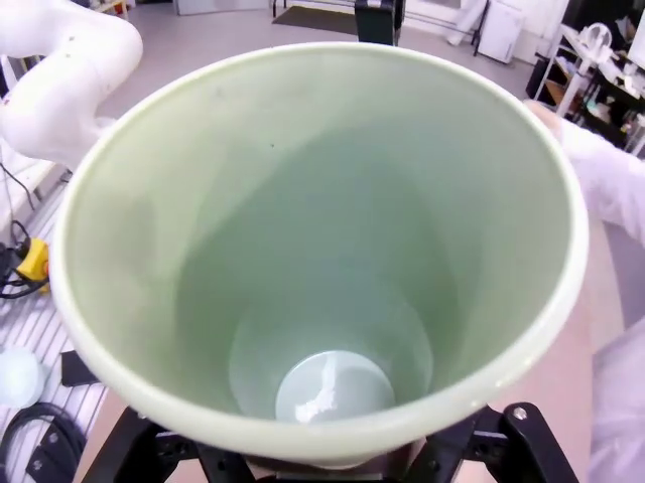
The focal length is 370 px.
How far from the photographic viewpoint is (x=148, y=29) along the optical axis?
9.718 feet

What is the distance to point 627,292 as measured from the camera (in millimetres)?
1496

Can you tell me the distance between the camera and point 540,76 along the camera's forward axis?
238.4 centimetres

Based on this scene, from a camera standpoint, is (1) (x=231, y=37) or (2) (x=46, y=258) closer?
(2) (x=46, y=258)

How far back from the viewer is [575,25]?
2.450 meters

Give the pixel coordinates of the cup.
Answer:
(323,253)

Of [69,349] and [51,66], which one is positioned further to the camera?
[69,349]

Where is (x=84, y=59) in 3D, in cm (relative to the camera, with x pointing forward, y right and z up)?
(34.3, -30.7, 24.0)

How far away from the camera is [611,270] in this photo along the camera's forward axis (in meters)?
1.572

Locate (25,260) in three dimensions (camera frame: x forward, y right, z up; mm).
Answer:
(504, -549, -18)

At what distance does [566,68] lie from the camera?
6.605ft

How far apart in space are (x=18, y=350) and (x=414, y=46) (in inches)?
132.93

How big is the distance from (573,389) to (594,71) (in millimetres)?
2359

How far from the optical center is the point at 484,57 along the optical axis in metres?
2.914

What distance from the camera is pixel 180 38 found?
2777mm

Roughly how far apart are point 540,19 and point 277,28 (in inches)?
100.69

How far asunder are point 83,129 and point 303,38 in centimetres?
291.5

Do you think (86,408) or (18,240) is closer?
(86,408)
